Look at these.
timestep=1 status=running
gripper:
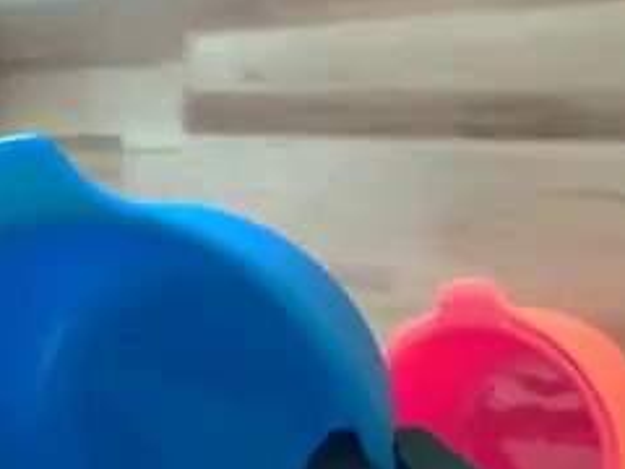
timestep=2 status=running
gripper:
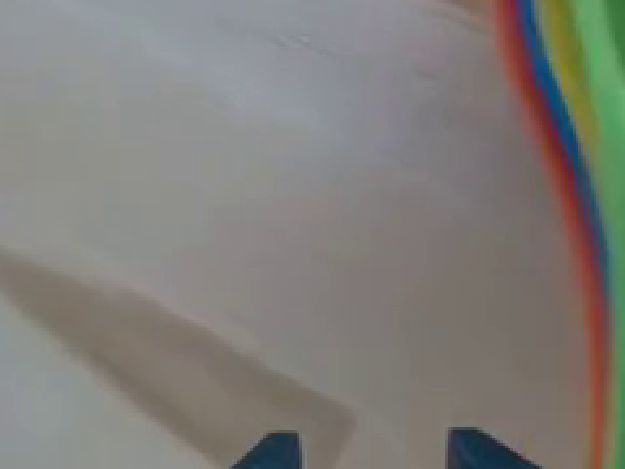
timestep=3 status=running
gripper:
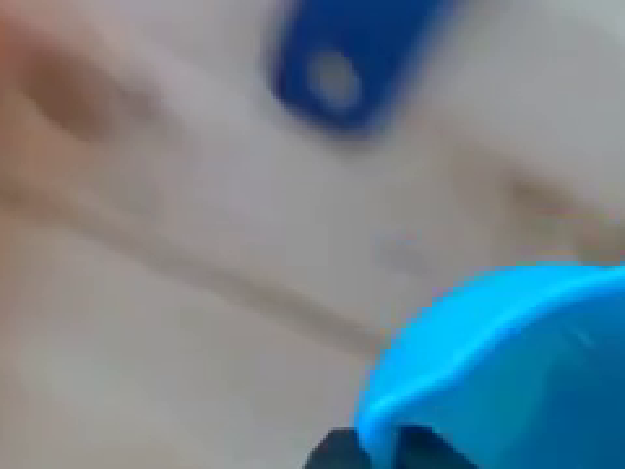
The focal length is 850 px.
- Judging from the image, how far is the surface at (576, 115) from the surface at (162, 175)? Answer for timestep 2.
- roughly 4.3 in
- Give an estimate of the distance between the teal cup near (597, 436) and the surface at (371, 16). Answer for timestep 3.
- That's roughly 3.8 in.
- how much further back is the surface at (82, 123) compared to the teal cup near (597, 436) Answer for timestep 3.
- About 3.0 in further away.
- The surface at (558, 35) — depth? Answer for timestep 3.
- I'd estimate 7.4 in.
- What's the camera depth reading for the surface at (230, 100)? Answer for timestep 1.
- Around 14.7 in.
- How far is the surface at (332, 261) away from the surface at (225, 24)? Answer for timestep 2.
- roughly 2.1 in
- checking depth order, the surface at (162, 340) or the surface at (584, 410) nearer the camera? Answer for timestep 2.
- The nearer one is the surface at (584, 410).
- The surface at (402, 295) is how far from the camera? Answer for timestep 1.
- Approximately 12.5 in.
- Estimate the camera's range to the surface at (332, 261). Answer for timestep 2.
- The camera is 7.0 in from the surface at (332, 261).
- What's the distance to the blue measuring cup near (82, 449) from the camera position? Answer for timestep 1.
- Its depth is about 5.2 in.
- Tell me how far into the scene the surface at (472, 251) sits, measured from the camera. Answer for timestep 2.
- It's roughly 6.6 in from the lens.
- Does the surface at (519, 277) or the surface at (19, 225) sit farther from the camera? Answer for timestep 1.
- Looks like the surface at (519, 277).
